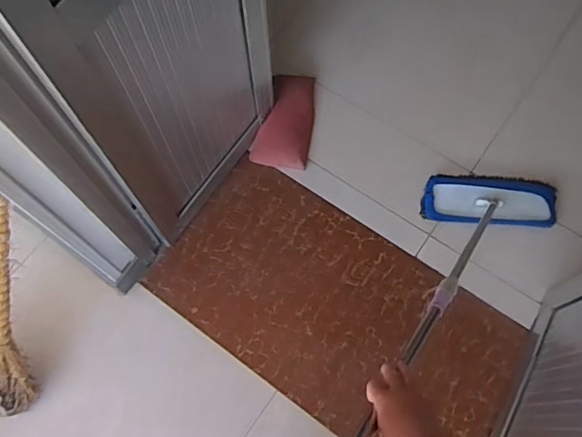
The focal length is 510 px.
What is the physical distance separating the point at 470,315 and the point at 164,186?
915 millimetres

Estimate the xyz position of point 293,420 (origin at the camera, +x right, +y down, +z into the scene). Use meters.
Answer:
(0.006, 0.534, 1.351)

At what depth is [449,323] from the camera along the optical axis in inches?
55.99

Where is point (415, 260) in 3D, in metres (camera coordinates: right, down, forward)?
(0.368, 0.125, 1.502)

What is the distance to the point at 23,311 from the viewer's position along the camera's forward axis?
1471 millimetres

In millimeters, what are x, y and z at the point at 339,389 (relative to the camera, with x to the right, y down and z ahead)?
(131, 460, 1377)

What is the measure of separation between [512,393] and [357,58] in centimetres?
114.3

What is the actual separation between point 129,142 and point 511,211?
3.549 feet

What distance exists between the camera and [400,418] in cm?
67.1

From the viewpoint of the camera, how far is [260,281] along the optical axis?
1510 millimetres

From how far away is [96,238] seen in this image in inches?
48.43

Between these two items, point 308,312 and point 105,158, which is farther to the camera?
point 308,312

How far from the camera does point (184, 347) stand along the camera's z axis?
1.456 metres

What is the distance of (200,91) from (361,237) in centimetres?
64.6

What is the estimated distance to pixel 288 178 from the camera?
1649 millimetres

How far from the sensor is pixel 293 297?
1.482 metres

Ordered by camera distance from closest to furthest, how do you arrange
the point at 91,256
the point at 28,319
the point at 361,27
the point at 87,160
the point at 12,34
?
the point at 12,34, the point at 87,160, the point at 91,256, the point at 28,319, the point at 361,27

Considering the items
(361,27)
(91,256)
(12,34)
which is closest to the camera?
(12,34)

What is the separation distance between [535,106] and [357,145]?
1.861ft

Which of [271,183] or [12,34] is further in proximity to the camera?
[271,183]

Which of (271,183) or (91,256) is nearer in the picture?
(91,256)

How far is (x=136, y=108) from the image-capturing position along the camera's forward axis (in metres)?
1.059

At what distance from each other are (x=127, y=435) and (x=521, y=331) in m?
1.105
